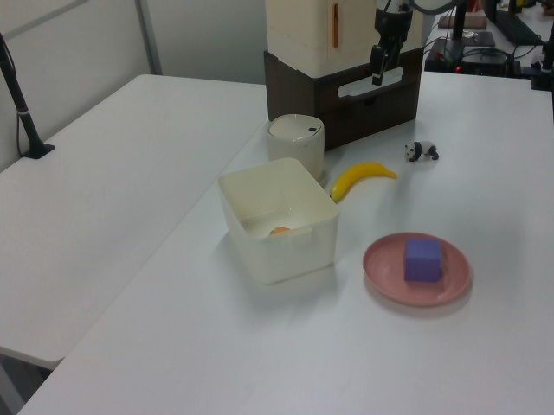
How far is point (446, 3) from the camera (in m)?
0.898
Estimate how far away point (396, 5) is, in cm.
102.9
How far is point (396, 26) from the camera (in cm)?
107.0
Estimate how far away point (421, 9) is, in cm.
92.9
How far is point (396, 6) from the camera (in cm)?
103.0
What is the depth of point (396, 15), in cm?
106.1
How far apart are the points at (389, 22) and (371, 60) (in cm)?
8.1
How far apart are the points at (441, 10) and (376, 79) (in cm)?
25.7
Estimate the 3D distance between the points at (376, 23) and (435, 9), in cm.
19.9
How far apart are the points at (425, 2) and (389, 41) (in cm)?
19.7
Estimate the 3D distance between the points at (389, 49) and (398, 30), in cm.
5.0
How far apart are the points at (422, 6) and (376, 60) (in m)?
0.199
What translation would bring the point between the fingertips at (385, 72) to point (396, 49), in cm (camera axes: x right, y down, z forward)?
2.4, -5.0, -0.5
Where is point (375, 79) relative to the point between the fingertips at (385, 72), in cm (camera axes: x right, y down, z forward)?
-3.1, 2.7, -3.9
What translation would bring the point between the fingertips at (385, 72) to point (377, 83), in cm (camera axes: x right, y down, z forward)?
-2.5, 3.4, -3.7
